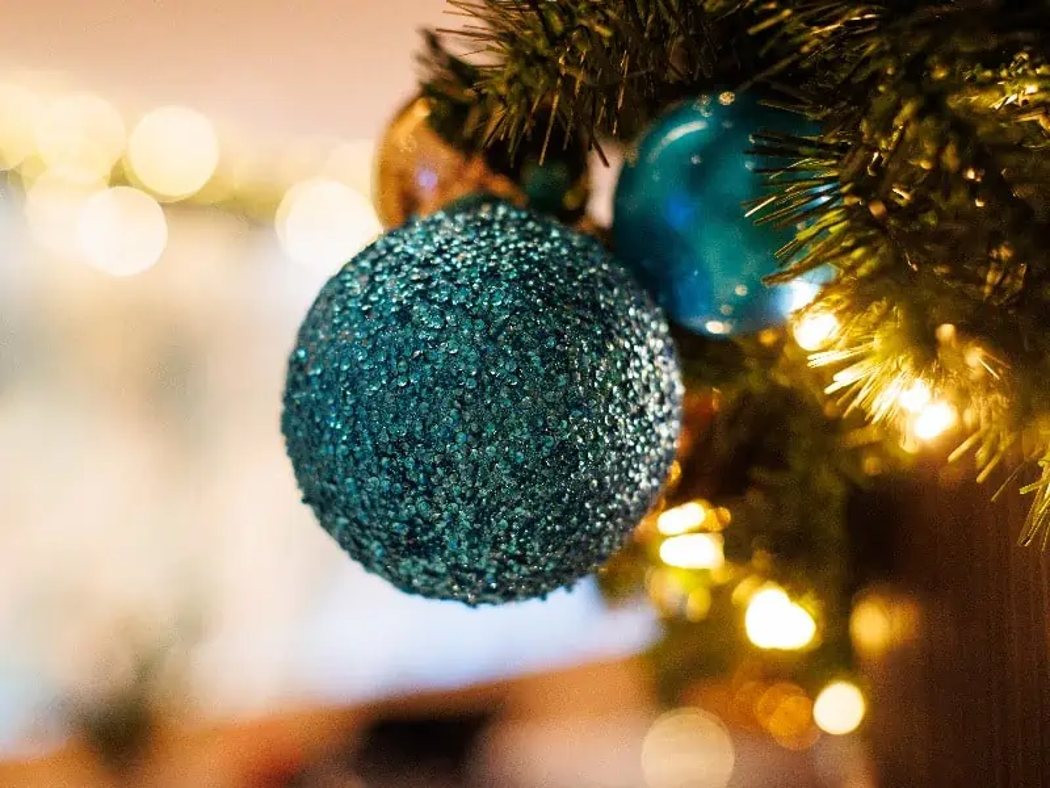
the gold ornament @ x=428, y=170 depth value (inches):
12
